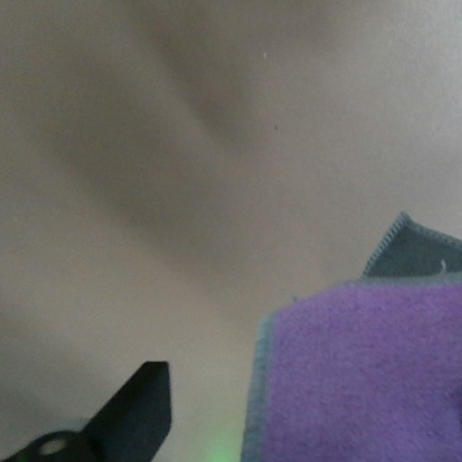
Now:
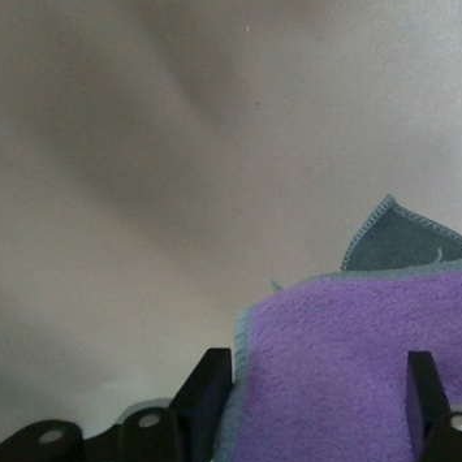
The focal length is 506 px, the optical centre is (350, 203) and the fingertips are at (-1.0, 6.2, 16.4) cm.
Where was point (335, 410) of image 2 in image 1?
[361, 426]
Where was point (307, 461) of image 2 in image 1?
out of view
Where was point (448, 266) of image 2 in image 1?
out of view
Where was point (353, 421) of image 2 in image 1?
[382, 436]
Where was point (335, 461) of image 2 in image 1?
out of view
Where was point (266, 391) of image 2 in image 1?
[288, 412]
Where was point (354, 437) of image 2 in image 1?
[384, 455]
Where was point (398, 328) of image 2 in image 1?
[429, 336]
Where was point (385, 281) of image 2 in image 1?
[413, 288]
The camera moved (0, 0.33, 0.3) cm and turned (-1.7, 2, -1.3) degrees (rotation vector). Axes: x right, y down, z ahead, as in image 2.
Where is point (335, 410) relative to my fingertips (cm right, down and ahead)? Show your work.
In image 1: (361, 426)
Lens distortion: small
With the camera's turn undone = (361, 426) rotated by (1.7, -2, 1.3) degrees = (338, 408)
Parallax in x = 338 - 335 = 3 px, too small to triangulate
Depth by eye ~ 17.2 cm
Right of the camera = (x - centre x) * depth / focal length = (335 - 350) * 17.2 / 506 = -0.5 cm
Down from the camera = (y - centre y) * depth / focal length = (410 - 203) * 17.2 / 506 = 7.0 cm
From the fingertips = (right, down, depth) - fingertips = (-0.5, 7.0, 17.2) - (-1.0, 6.2, 16.4) = (0.5, 0.8, 0.8) cm
Would the fingertips close on that exact spot? maybe
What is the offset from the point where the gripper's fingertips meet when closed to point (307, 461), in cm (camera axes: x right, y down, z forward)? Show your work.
In image 1: out of view, so can't triangulate
Depth by eye ~ 16.2 cm
Right of the camera = (x - centre x) * depth / focal length = (307 - 350) * 16.2 / 506 = -1.4 cm
Down from the camera = (y - centre y) * depth / focal length = (461 - 203) * 16.2 / 506 = 8.3 cm
From the fingertips = (right, down, depth) - fingertips = (-1.4, 8.3, 16.2) - (-1.0, 6.2, 16.4) = (-0.4, 2.1, -0.2) cm
Would the fingertips close on that exact spot? no
